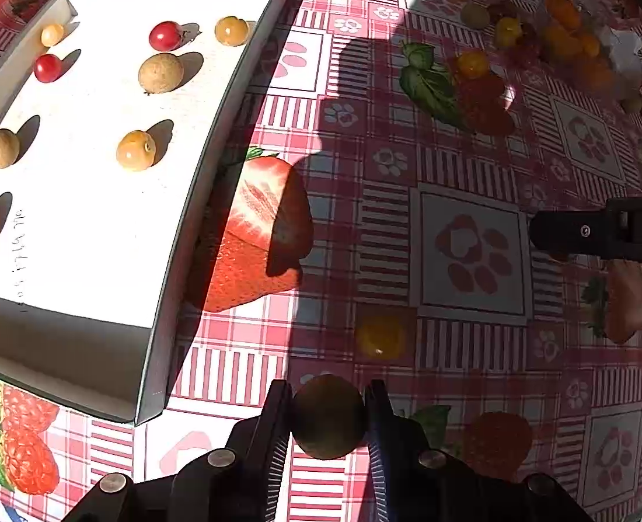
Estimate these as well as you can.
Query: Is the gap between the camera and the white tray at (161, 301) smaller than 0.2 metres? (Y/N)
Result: Y
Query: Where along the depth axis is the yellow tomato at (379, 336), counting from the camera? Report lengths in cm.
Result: The depth is 14.9 centimetres.
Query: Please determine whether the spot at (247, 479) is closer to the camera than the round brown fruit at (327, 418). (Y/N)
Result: Y
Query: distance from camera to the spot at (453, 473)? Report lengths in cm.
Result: Maybe 6.4 centimetres.
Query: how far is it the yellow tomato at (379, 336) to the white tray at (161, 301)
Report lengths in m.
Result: Roughly 0.090 metres in a straight line.
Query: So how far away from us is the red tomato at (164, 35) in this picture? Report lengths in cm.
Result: Somewhere near 18.3 centimetres.
